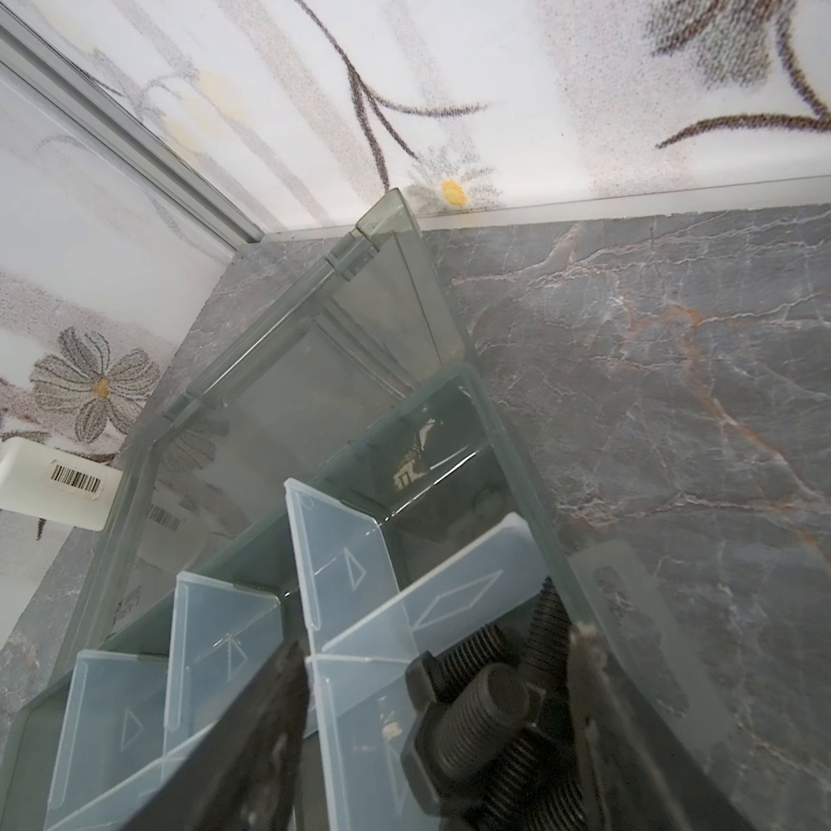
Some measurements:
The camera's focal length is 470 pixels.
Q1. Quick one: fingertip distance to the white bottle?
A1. I'd put it at 393 mm.

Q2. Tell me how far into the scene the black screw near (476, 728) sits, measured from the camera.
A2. Maybe 122 mm.

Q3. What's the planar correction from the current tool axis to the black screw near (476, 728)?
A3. Correction is 12 mm to the right and 39 mm down.

